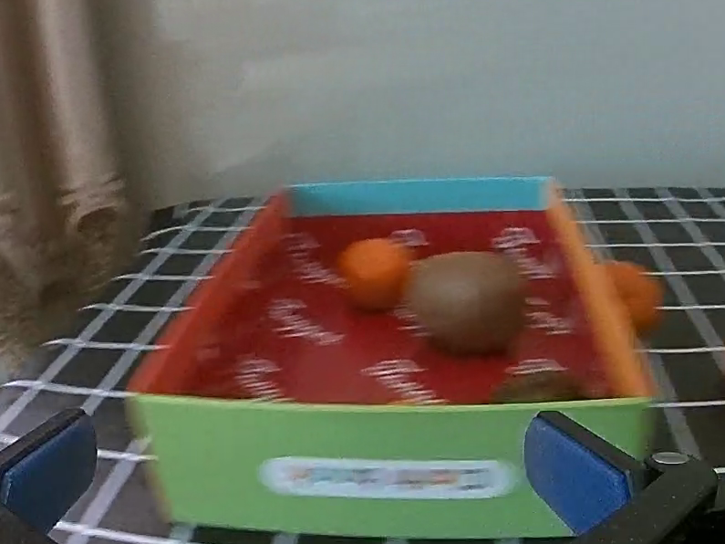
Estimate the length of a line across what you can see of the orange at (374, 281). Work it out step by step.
Actual span ≈ 4.0 cm
Edge pixels: (374, 238), (374, 310)
Apparent span = 310 - 238 = 72 px
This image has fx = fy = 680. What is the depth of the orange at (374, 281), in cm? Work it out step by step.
Depth = focal length · actual span / apparent span = 680 · 4.0 / 72 = 37.8 cm
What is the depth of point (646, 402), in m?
0.183
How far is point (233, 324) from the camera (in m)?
0.326
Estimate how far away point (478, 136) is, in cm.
59.1
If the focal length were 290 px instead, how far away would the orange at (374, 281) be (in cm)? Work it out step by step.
Depth = focal length · actual span / apparent span = 290 · 4.0 / 72 = 16.1 cm
